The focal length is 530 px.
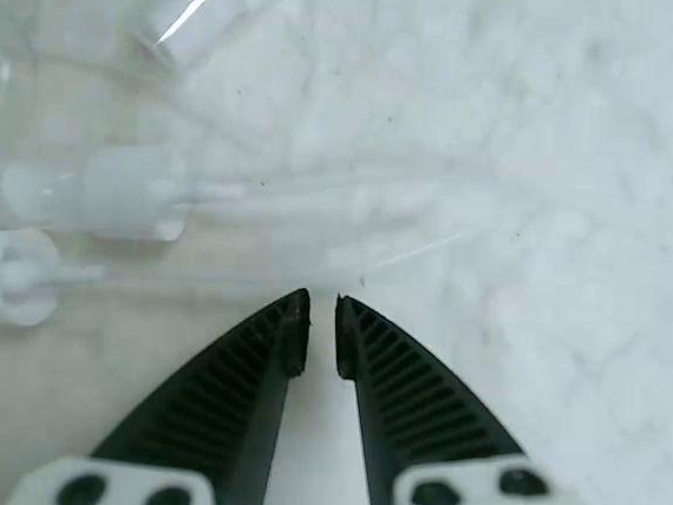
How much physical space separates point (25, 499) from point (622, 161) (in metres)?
0.149

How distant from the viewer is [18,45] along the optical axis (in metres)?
0.152

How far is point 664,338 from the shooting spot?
139 millimetres

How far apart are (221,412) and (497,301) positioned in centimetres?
8.0

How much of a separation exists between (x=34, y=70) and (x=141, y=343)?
83 millimetres

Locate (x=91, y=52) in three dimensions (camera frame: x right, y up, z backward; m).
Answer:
(-0.070, 0.057, -0.154)

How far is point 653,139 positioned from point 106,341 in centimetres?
16.2

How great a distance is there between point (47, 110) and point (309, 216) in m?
0.080

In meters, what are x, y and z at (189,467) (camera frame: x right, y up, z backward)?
(-0.023, -0.033, -0.083)

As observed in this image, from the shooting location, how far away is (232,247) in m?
0.151

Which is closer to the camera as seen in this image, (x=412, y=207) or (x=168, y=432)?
(x=168, y=432)

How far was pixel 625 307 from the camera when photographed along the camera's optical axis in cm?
13.9

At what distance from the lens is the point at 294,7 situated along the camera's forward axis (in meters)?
0.152

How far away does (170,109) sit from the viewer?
15.2 centimetres

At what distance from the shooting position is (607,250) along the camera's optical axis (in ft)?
0.461

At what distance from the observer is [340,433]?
0.483 feet

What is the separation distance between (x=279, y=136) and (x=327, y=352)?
62mm

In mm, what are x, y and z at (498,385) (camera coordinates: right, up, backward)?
(43, -35, -140)

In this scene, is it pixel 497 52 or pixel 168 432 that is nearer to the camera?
pixel 168 432

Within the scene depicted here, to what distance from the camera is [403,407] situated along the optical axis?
97 millimetres
